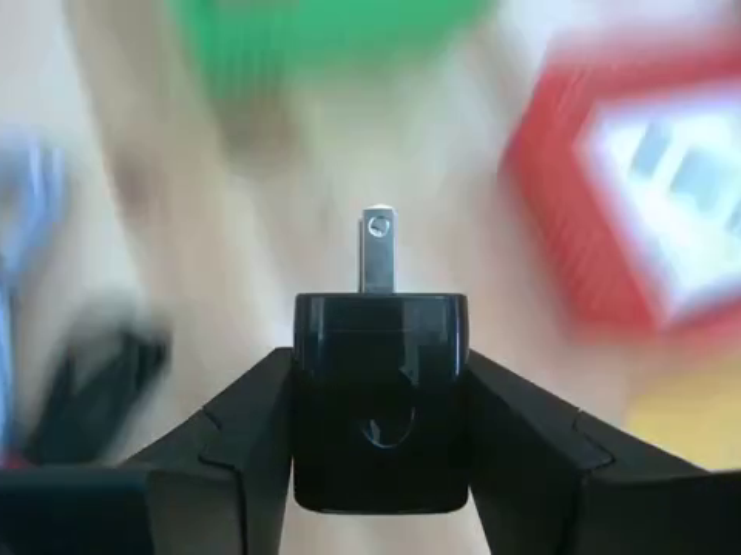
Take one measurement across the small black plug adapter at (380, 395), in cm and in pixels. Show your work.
Physical size ≈ 6.7 cm
Opposite edges: (380, 208), (380, 514)
Size in the image = 514 - 208 = 306 px
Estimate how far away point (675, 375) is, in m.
0.219
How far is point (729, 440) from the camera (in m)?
0.215
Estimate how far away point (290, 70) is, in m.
0.218
